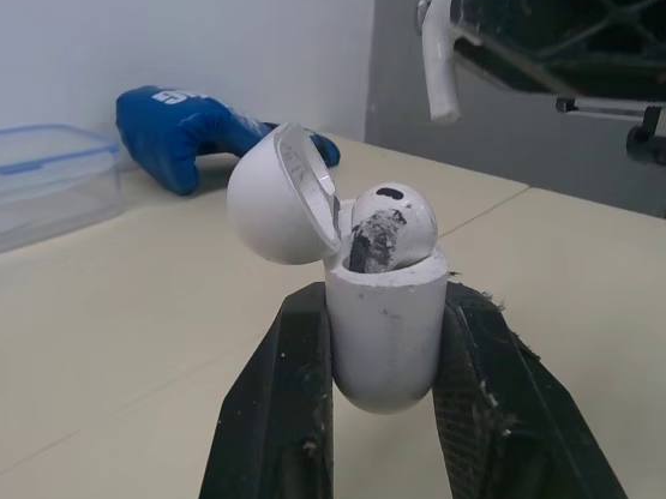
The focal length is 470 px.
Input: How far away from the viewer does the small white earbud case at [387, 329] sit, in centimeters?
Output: About 7.0 centimeters from the camera.
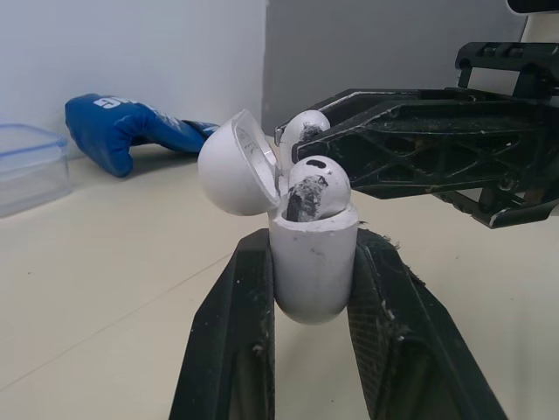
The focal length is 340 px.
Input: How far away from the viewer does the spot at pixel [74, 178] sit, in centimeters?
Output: About 50.6 centimeters from the camera.
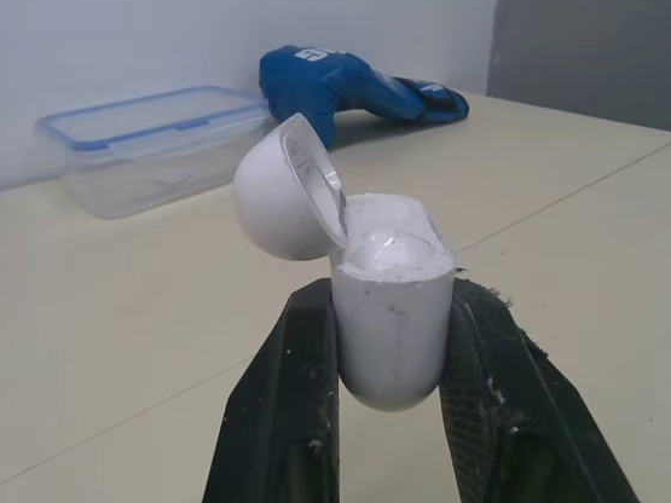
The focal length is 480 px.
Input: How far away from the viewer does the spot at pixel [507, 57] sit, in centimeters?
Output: About 86.4 centimeters from the camera.
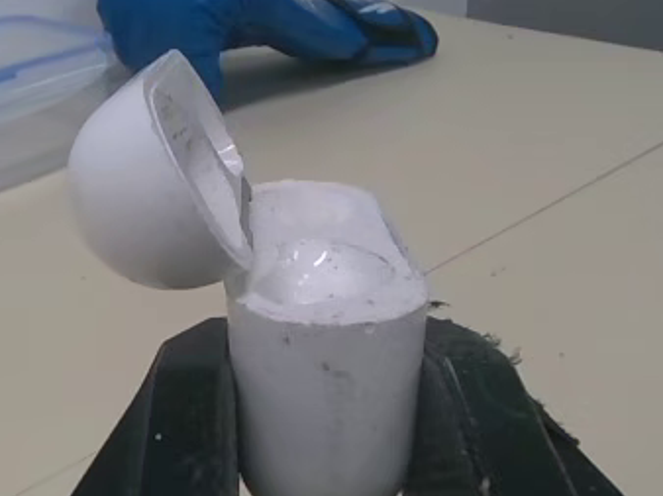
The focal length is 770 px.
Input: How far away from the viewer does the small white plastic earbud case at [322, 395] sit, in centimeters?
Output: About 7.4 centimeters from the camera.
